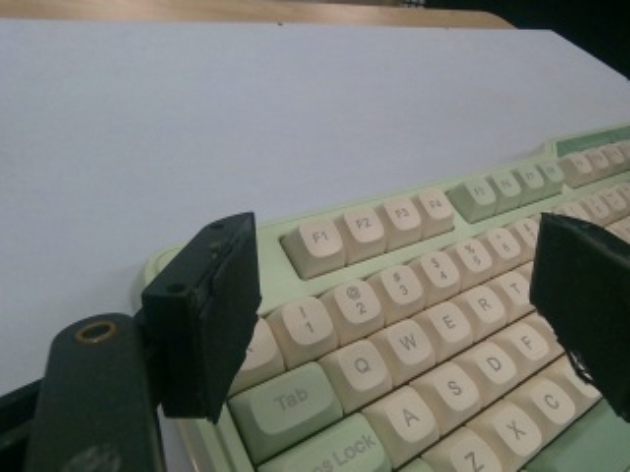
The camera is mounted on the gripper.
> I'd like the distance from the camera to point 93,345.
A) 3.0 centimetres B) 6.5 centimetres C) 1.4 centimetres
B
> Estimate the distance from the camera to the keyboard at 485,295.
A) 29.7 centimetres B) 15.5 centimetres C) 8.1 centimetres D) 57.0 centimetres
B
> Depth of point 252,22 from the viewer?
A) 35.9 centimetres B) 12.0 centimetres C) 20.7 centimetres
A
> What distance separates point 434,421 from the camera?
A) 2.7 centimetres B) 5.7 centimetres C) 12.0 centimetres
C
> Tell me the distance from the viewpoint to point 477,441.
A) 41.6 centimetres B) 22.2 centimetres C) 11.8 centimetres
C
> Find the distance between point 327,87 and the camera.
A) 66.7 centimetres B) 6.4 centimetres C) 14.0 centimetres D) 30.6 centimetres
D
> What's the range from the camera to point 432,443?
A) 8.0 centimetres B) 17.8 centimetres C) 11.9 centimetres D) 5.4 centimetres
C
